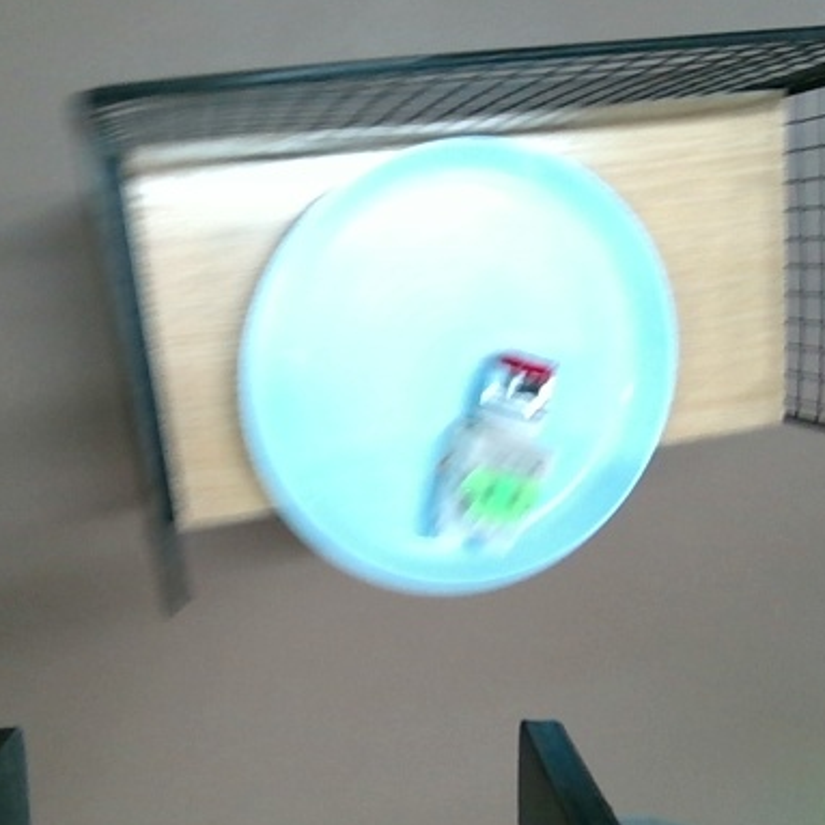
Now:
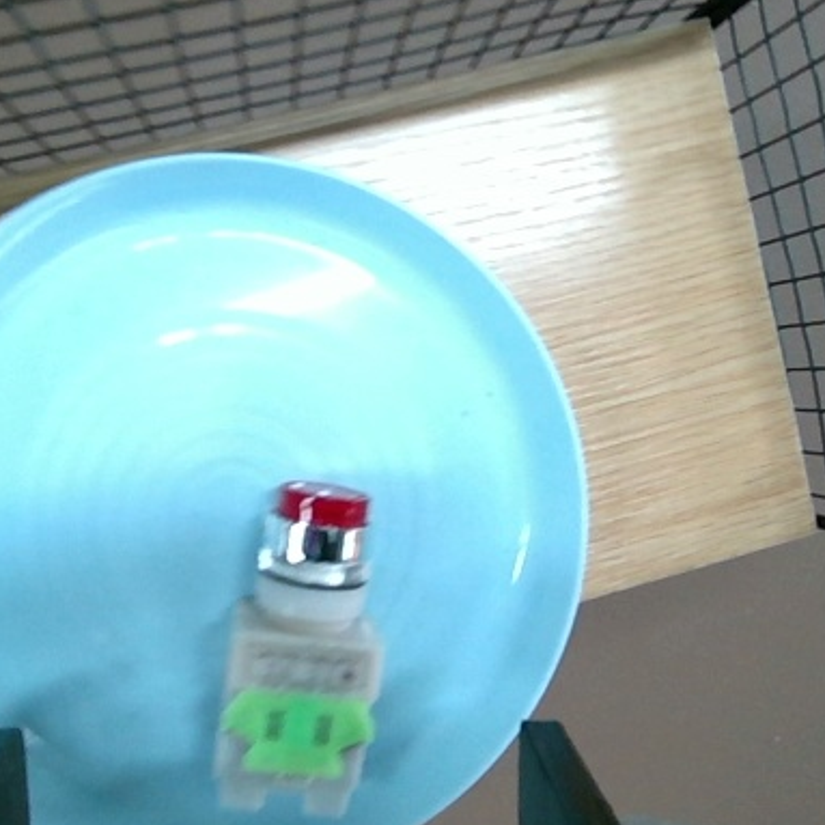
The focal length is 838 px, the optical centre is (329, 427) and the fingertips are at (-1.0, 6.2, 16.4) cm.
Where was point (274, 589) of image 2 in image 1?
[495, 414]
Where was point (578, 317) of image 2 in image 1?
[674, 270]
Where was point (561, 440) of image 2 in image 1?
[663, 344]
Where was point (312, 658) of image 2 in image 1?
[515, 456]
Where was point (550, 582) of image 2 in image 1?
[641, 430]
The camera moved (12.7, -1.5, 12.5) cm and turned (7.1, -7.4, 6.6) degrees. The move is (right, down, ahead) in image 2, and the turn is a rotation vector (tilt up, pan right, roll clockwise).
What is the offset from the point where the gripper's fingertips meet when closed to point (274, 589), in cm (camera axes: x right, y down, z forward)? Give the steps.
In image 1: (495, 414)
Lens distortion: small
Without the rotation = (495, 414) rotated by (-7.1, 7.4, -6.6) degrees = (615, 493)
Parallax in x = 615 - 274 = 341 px
Pixels from centre = 615 - 329 = 286 px
Depth = (focal length · move right - pixels from centre · move ahead) / parallax = (838 · 12.7 - 286 · 12.5) / 341 = (10642.6 - 3575) / 341 = 7067.6 / 341 = 20.7 cm
Right of the camera = (x - centre x) · depth / focal length = (274 - 329) · 20.7 / 838 = -1.4 cm
Down from the camera = (y - centre y) · depth / focal length = (589 - 427) · 20.7 / 838 = 4.0 cm
Offset = (right, down, depth) - fingertips = (-1.4, 4.0, 20.7) - (-1.0, 6.2, 16.4) = (-0.4, -2.2, 4.3) cm
Would closing now pinch that exact spot? no
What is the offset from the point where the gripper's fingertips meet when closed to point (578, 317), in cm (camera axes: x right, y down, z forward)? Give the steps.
In image 1: (674, 270)
Lens distortion: small
Without the rotation = (674, 270) rotated by (-7.1, 7.4, -6.6) degrees = (784, 323)
Parallax in x = 784 - 578 = 206 px
Pixels from centre = 784 - 329 = 455 px
Depth = (focal length · move right - pixels from centre · move ahead) / parallax = (838 · 12.7 - 455 · 12.5) / 206 = (10642.6 - 5687.5) / 206 = 4955.1 / 206 = 24.1 cm
Right of the camera = (x - centre x) · depth / focal length = (578 - 329) · 24.1 / 838 = 7.2 cm
Down from the camera = (y - centre y) · depth / focal length = (317 - 427) · 24.1 / 838 = -3.2 cm
Offset = (right, down, depth) - fingertips = (7.2, -3.2, 24.1) - (-1.0, 6.2, 16.4) = (8.2, -9.4, 7.7) cm
Would closing now pinch that exact spot? no
